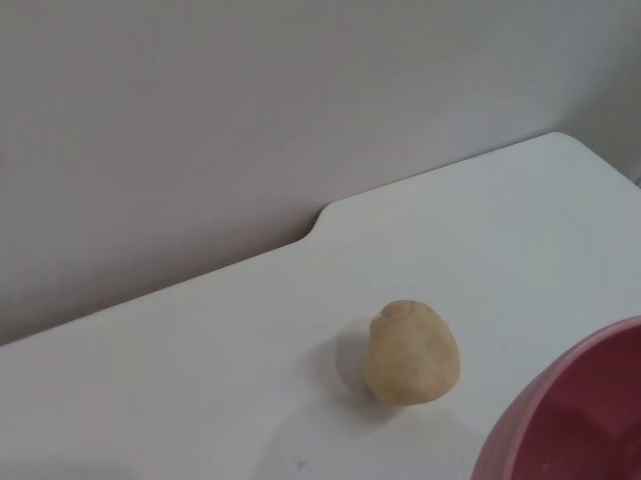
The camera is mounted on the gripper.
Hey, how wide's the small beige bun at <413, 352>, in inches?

2.1

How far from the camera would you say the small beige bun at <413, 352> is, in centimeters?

34.1

